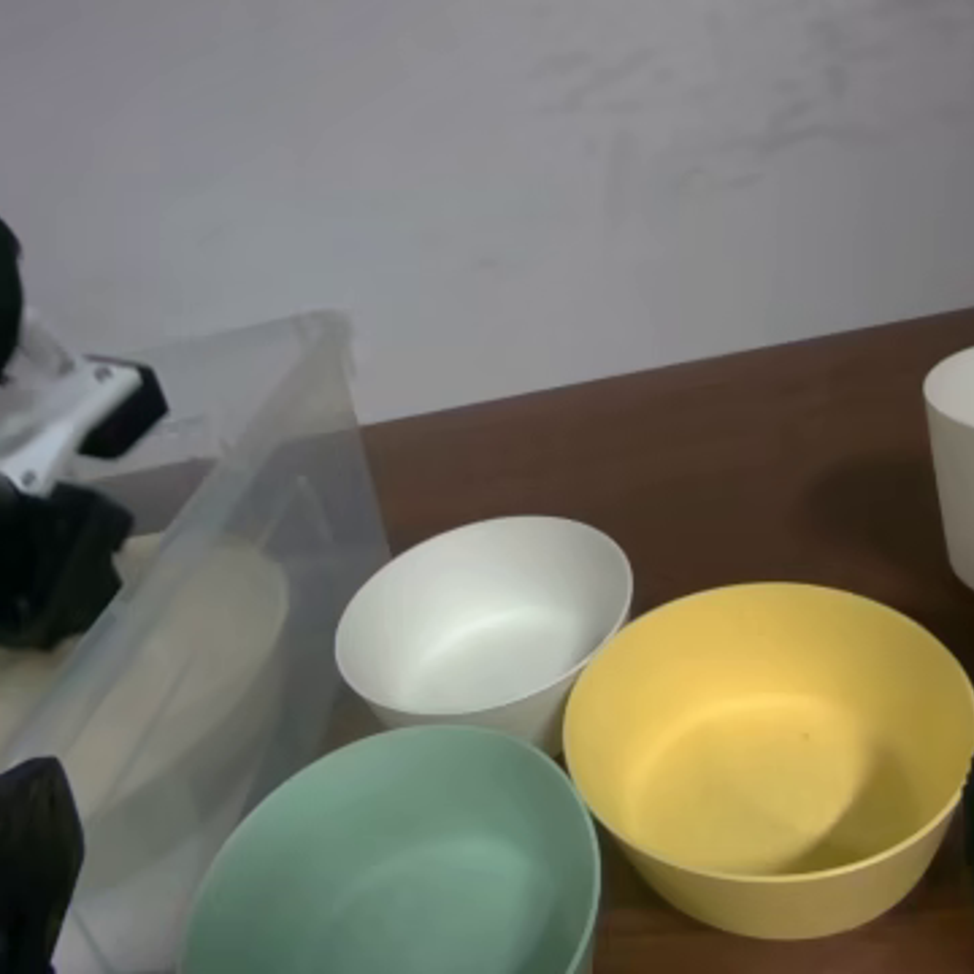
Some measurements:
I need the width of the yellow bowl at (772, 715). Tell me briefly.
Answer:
From the image, the width of the yellow bowl at (772, 715) is estimated at 11.7 cm.
